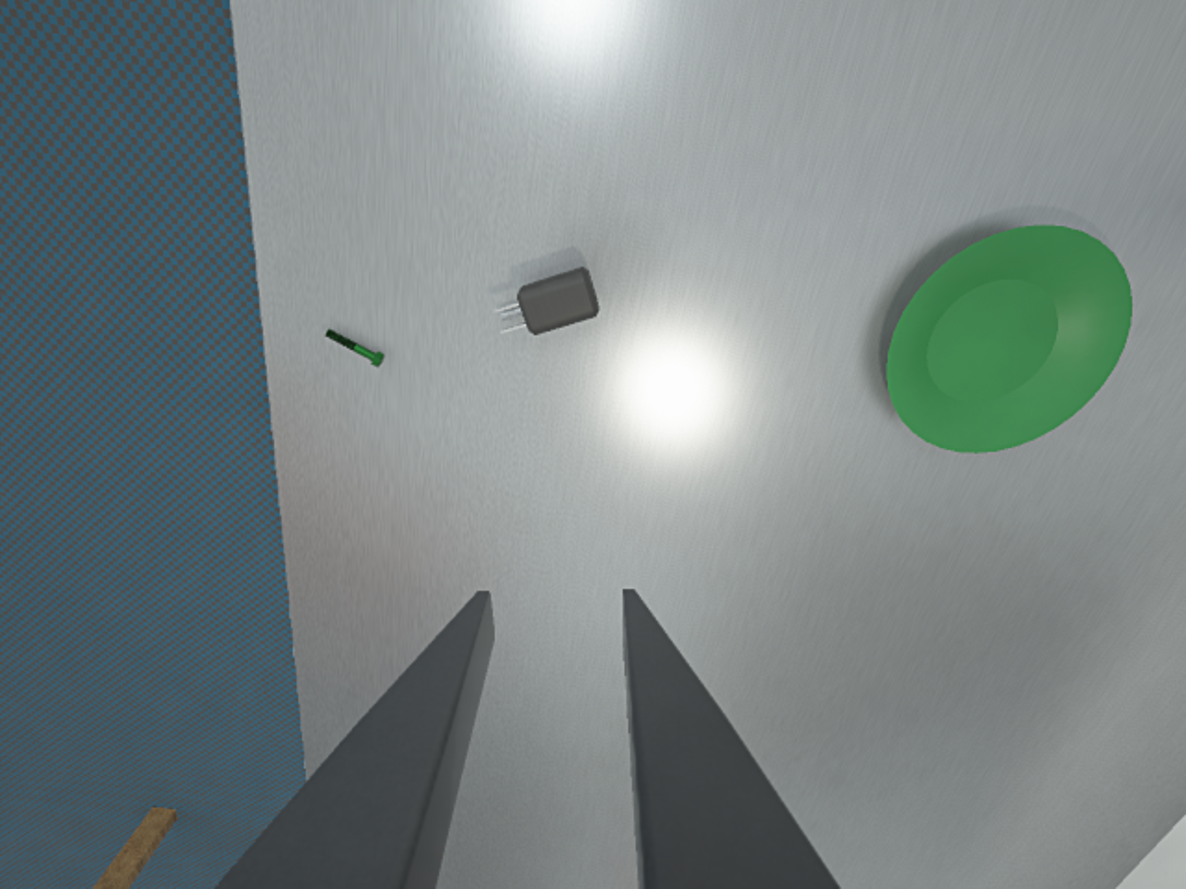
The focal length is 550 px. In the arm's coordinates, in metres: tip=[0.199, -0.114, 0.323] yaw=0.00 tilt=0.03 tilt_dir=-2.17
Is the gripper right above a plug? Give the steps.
Plug: at (555, 302)
Where the gripper would land: (589, 337)
Offset right in the image ≈ -0.019 m
Offset up in the image ≈ 0.027 m
Image right, in the arm's axes = (cos(yaw), sin(yaw)) = (cos(0.00), sin(0.00)) = (1.000, 0.000)
Image up, in the arm's axes = (-sin(yaw), cos(yaw)) = (0.000, 1.000)
Move = offset right × image right + offset up × image up = -0.019 × (1.000, 0.000) + 0.027 × (0.000, 1.000) = (-0.019, 0.027) m
Target = tip + move = (0.199, -0.114) + (-0.019, 0.027) = (0.180, -0.087) m
Distance to move = √((-0.019)² + 0.027²) = 0.033 m
Lined up (within 0.02 m)? 0.033 ≥ 0.02, so no
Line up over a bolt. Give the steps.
Bolt: at (356, 347)
Where the gripper would land: (589, 337)
Offset right in the image ≈ -0.150 m
Offset up in the image ≈ -0.002 m
Image right, in the arm's axes = (cos(yaw), sin(yaw)) = (cos(0.00), sin(0.00)) = (1.000, 0.000)
Image up, in the arm's axes = (-sin(yaw), cos(yaw)) = (0.000, 1.000)
Move = offset right × image right + offset up × image up = -0.150 × (1.000, 0.000) + (-0.002) × (0.000, 1.000) = (-0.150, -0.002) m
Target = tip + move = (0.199, -0.114) + (-0.150, -0.002) = (0.049, -0.116) m
Distance to move = √((-0.150)² + (-0.002)²) = 0.150 m
Lined up before moving (within 0.02 m)? 0.150 ≥ 0.02, so no
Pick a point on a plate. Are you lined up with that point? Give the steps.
Plate: at (1009, 339)
Where the gripper would land: (589, 337)
Offset right in the image ≈ 0.263 m
Offset up in the image ≈ -0.006 m
Image right, in the arm's axes = (cos(yaw), sin(yaw)) = (cos(0.00), sin(0.00)) = (1.000, 0.000)
Image up, in the arm's axes = (-sin(yaw), cos(yaw)) = (0.000, 1.000)
Move = offset right × image right + offset up × image up = 0.263 × (1.000, 0.000) + (-0.006) × (0.000, 1.000) = (0.263, -0.006) m
Target = tip + move = (0.199, -0.114) + (0.263, -0.006) = (0.462, -0.120) m
Distance to move = √(0.263² + (-0.006)²) = 0.263 m
Lined up (within 0.02 m)? 0.263 ≥ 0.02, so no
